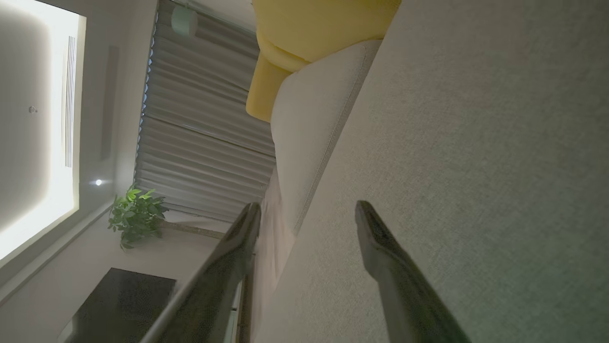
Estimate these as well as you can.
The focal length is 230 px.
viewer distance to point (216, 170) ... 379 cm
viewer distance to point (466, 301) ... 13 cm
viewer distance to point (244, 243) ... 8 cm
viewer distance to point (115, 190) ... 365 cm
viewer distance to point (151, 185) ... 374 cm
